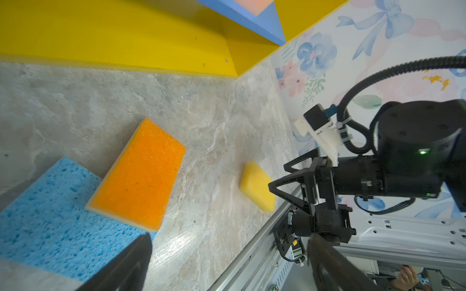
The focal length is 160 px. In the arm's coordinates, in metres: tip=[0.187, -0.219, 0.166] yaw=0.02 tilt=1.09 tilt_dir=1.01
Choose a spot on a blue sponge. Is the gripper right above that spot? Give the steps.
Blue sponge: at (55, 237)
Spot straight below the gripper: (136, 232)
Gap right in the picture ≈ -0.065 m
Gap up in the picture ≈ 0.000 m
Picture right, in the arm's axes = (cos(yaw), sin(yaw)) = (cos(0.02), sin(0.02)) = (1.000, 0.020)
Picture up, in the arm's axes = (-sin(yaw), cos(yaw)) = (-0.020, 1.000)
Move = gap right × picture right + gap up × picture up = -0.065 × (1.000, 0.020) + 0.000 × (-0.020, 1.000) = (-0.065, -0.001) m
Target = tip + move = (0.187, -0.219) + (-0.065, -0.001) = (0.122, -0.220) m
Distance to move = √((-0.065)² + (-0.001)²) = 0.065 m
Lined up (within 0.02 m)? 0.065 ≥ 0.02, so no
